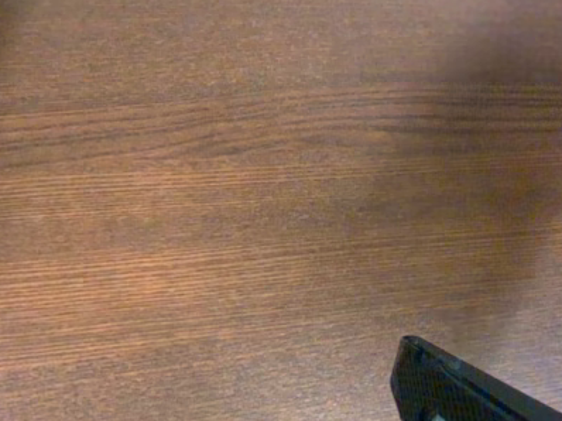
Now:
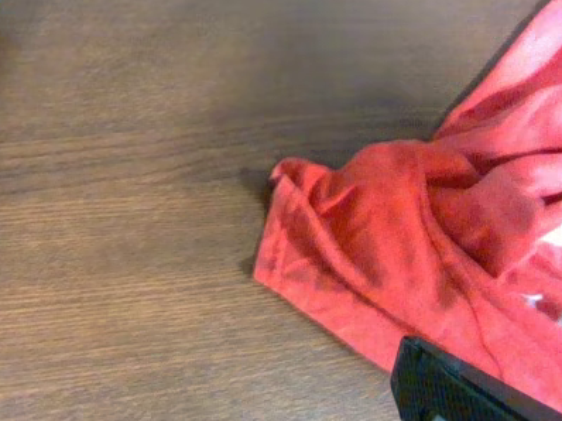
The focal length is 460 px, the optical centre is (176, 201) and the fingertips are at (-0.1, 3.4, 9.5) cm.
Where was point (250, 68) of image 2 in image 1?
[260, 41]
